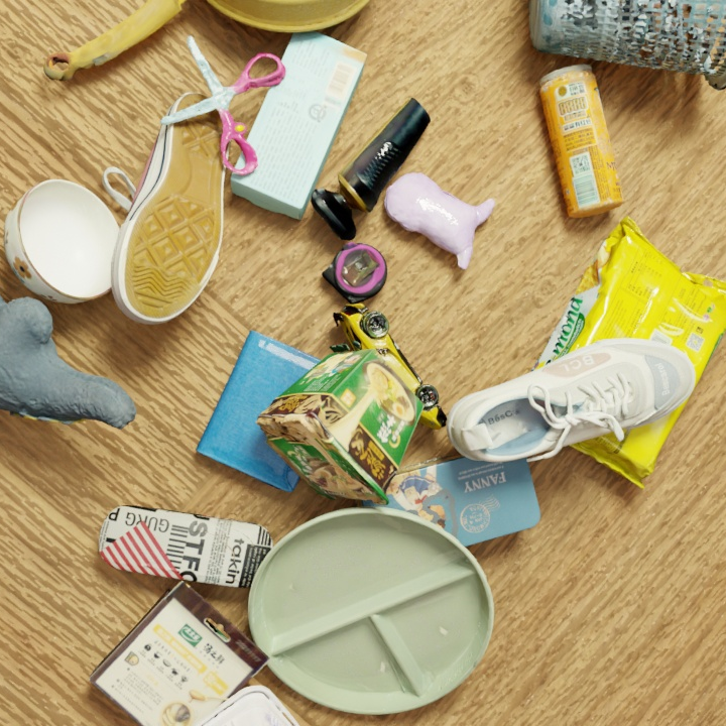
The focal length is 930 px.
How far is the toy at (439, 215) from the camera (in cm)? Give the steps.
Edge pixels: (384, 194), (474, 233)
Physical span across the line of sight ≈ 9.9 cm
Apparent span = √((474 − 384)² + (233 − 194)²) = 98 px
Depth = focal length × physical span / apparent span = 930 × 9.9 / 98 = 93.9 cm
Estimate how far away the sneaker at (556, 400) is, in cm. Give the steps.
Edge pixels: (457, 452), (688, 356)
Physical span across the line of sight ≈ 22.9 cm
Apparent span = √((688 − 457)² + (452 − 356)²) = 250 px
Depth = focal length × physical span / apparent span = 930 × 22.9 / 250 = 85.2 cm
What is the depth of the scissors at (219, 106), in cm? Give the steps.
Edge pixels: (271, 53), (234, 175)
Physical span across the line of sight ≈ 11.8 cm
Apparent span = √((271 − 234)² + (175 − 53)²) = 127 px
Depth = focal length × physical span / apparent span = 930 × 11.8 / 127 = 86.4 cm
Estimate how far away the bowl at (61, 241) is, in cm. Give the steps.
Edge pixels: (61, 179), (61, 303)
Physical span across the line of sight ≈ 11.5 cm
Apparent span = 303 − 179 = 124 px
Depth = focal length × physical span / apparent span = 930 × 11.5 / 124 = 86.2 cm
